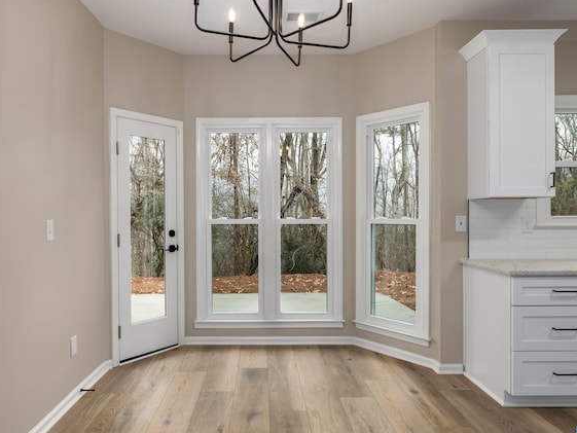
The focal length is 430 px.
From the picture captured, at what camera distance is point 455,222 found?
3.38 m

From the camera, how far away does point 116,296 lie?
3.45m

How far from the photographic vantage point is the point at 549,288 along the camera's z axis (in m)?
2.75

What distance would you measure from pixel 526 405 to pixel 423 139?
6.71 ft

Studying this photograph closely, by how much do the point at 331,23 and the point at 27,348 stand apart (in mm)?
3080

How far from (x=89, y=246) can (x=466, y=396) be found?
2868 mm

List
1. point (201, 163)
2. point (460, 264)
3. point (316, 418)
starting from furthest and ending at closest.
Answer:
point (201, 163), point (460, 264), point (316, 418)

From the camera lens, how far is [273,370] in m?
3.34

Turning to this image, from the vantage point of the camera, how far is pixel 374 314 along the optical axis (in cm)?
398

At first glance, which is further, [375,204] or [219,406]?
[375,204]

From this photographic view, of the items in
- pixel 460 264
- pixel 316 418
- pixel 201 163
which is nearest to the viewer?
pixel 316 418

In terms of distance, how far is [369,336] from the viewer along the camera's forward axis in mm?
3964

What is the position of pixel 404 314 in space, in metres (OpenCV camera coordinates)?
(1.01, 0.85, 3.75)

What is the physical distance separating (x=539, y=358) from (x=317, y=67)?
9.68 ft

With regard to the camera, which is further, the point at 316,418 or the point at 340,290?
the point at 340,290

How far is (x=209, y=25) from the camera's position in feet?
11.3

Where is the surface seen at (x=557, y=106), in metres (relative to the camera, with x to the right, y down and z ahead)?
(2.11, -0.86, 3.42)

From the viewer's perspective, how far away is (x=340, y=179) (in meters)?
4.05

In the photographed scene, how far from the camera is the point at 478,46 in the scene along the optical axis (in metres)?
3.13

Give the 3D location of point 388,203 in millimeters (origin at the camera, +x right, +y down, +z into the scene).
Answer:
(899, -121, 3888)

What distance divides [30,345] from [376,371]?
2419mm

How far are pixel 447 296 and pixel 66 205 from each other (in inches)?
113

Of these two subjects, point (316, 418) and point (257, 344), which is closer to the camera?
point (316, 418)
